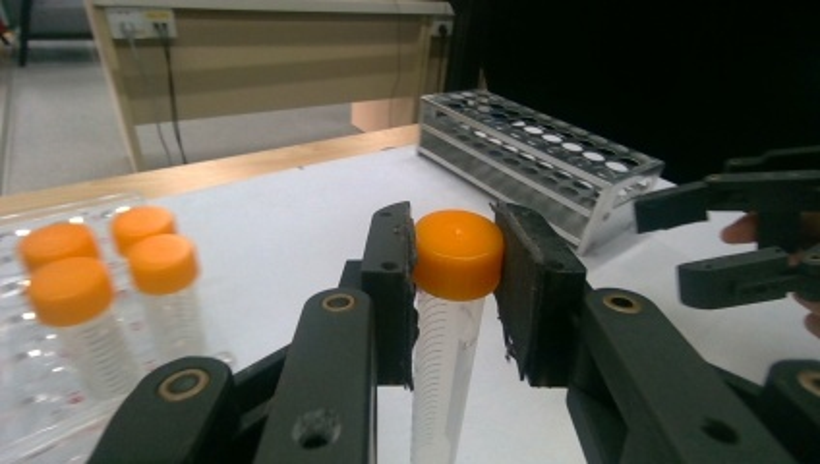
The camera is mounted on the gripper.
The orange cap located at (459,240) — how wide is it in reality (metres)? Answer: 0.019
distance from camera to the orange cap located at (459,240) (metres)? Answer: 0.094
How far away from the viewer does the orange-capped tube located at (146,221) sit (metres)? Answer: 0.153
